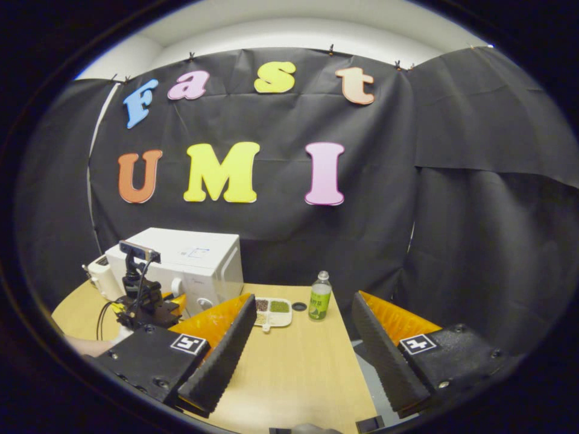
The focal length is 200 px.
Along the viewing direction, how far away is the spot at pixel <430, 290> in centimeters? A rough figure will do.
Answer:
60
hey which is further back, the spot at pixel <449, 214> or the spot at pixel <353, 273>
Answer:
spot at pixel <353, 273>
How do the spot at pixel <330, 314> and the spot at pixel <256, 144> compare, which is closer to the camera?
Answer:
spot at pixel <330, 314>
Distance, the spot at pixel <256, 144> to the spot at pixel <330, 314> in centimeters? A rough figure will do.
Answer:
82
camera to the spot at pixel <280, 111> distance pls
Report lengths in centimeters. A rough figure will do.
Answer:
76
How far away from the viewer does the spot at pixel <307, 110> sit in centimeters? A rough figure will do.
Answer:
74
